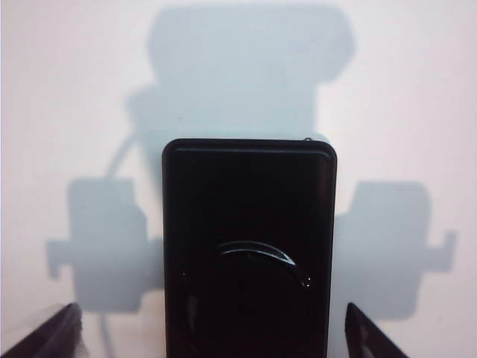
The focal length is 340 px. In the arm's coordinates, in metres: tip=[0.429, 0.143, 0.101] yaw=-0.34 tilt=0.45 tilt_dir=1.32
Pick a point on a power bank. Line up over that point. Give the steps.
Power bank: pixel (249, 246)
Spot straight below the gripper: (226, 260)
Error right in the picture: about 0.010 m
Error up in the picture: about 0.006 m
Picture right, in the arm's axes = (cos(yaw), sin(yaw)) = (cos(-0.34), sin(-0.34)) = (0.943, -0.333)
Picture up, in the arm's axes = (-sin(yaw), cos(yaw)) = (0.333, 0.943)
Move = error right * picture right + error up * picture up = 0.010 * (0.943, -0.333) + 0.006 * (0.333, 0.943) = (0.011, 0.002) m
Goal = tip + move = (0.429, 0.143) + (0.011, 0.002) = (0.440, 0.145) m
Length of the move = sqrt(0.011^2 + 0.002^2) = 0.011 m
Lined up to begin with (within 0.02 m)? 0.011 < 0.02, so yes
